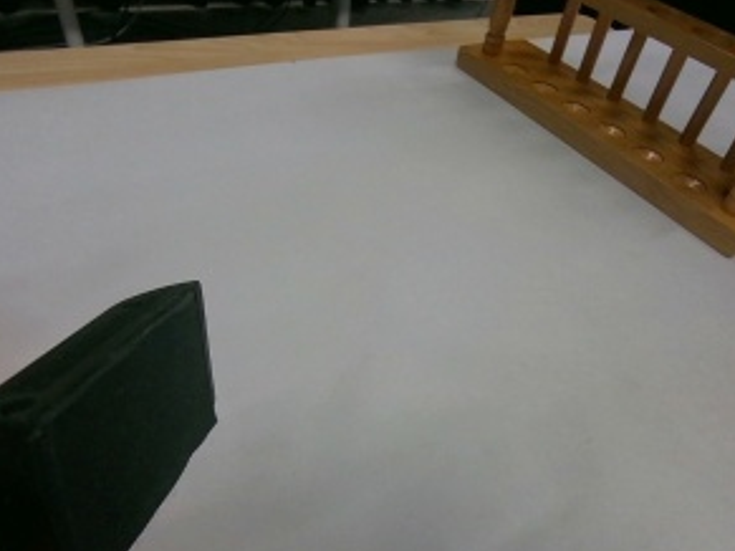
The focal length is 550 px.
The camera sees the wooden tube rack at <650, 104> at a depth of 337 mm.
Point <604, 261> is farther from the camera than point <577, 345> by 40 mm.
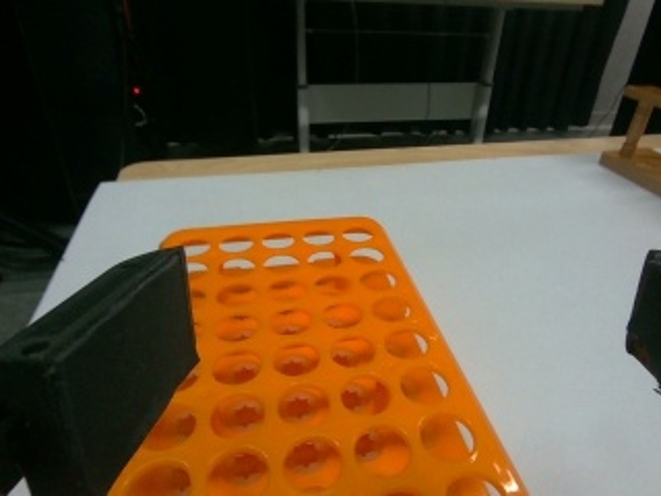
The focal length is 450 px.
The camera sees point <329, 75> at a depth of 1974 mm.
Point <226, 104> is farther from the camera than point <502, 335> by 1478 mm.
